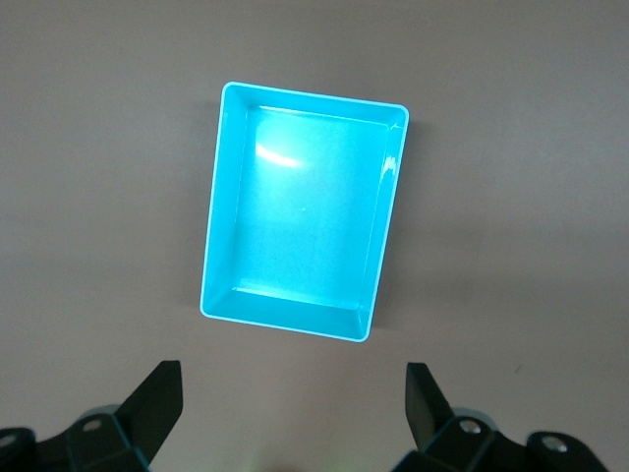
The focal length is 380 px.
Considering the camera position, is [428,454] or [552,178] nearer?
[428,454]

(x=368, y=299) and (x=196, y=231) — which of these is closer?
(x=368, y=299)

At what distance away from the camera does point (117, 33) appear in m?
0.57

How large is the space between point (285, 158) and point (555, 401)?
23.83 inches

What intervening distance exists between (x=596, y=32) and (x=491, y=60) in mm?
147

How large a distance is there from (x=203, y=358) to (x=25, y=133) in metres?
0.47

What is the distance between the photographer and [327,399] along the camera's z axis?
657mm

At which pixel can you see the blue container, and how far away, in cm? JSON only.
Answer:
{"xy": [300, 226], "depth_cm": 61.1}

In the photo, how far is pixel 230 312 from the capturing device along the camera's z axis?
56.5 centimetres

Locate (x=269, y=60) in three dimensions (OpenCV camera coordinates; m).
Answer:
(-0.072, -0.271, 0.571)

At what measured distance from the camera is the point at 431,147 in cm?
58.1

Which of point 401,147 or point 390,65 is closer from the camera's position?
point 401,147

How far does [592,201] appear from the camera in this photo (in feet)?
1.91

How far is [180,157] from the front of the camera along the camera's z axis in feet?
1.97

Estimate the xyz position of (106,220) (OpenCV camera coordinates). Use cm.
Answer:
(-34.7, -3.2, 62.3)

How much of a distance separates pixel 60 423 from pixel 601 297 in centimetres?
96.1

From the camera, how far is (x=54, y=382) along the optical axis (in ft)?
2.22

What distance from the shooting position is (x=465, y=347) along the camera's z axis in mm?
630
